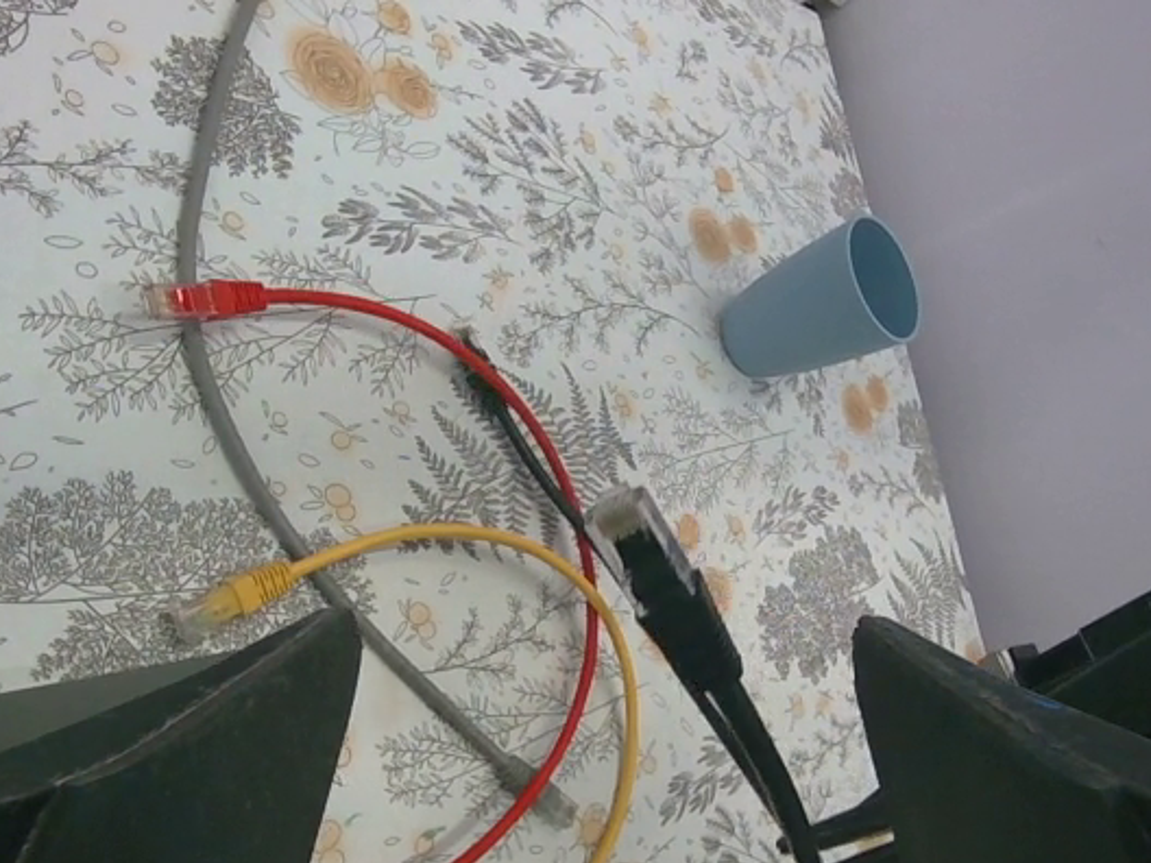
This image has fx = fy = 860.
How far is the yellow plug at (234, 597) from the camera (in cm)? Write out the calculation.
Actual span ~ 4.5 cm
Edge pixels: (174, 628), (293, 569)
Span in pixels = sqrt((293 - 174)**2 + (628 - 569)**2) = 133 px
Depth = focal length * actual span / span in pixels = 860 * 4.5 / 133 = 29.1 cm
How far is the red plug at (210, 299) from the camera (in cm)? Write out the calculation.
Actual span ~ 4.2 cm
Edge pixels: (147, 306), (264, 294)
Span in pixels = sqrt((264 - 147)**2 + (306 - 294)**2) = 118 px
Depth = focal length * actual span / span in pixels = 860 * 4.2 / 118 = 30.6 cm
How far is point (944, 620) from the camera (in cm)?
68.3
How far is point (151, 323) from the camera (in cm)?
31.3
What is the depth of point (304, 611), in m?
0.331
